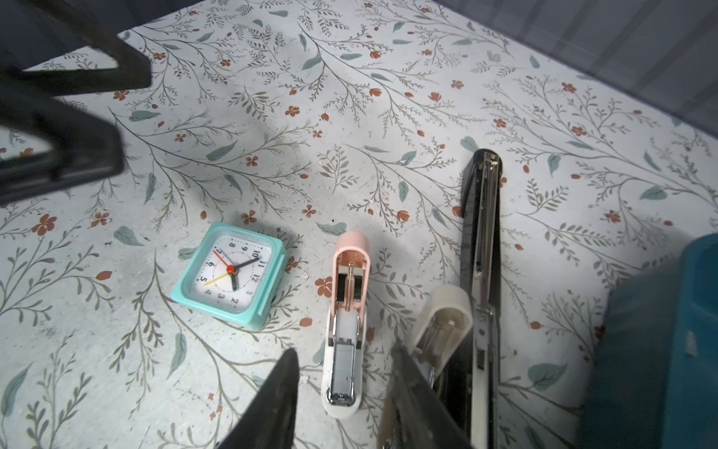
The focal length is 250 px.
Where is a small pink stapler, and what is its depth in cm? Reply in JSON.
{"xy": [342, 350], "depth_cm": 16.8}
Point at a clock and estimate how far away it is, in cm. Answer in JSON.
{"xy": [228, 284], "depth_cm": 18.1}
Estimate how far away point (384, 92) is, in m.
0.32
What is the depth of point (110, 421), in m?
0.16
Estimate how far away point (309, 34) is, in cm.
36.8
